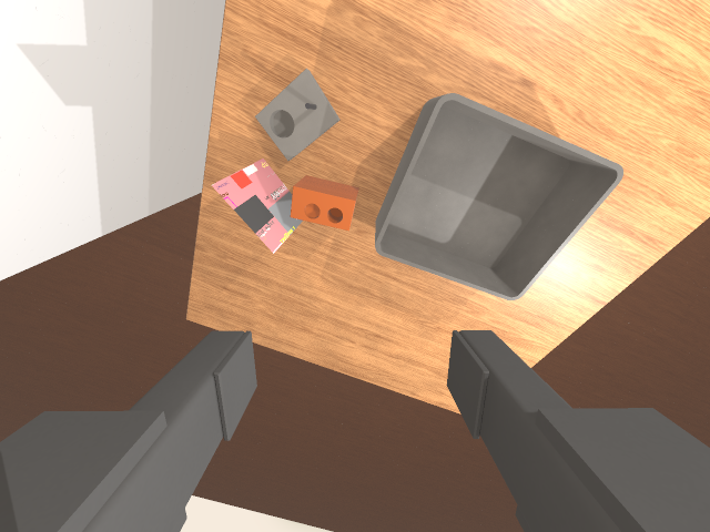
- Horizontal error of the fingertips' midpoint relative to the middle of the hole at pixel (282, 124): 14 cm
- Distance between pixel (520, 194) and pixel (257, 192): 38 cm
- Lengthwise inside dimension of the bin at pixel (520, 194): 21 cm
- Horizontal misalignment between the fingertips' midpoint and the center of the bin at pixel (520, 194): 15 cm
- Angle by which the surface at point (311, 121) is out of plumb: 90°
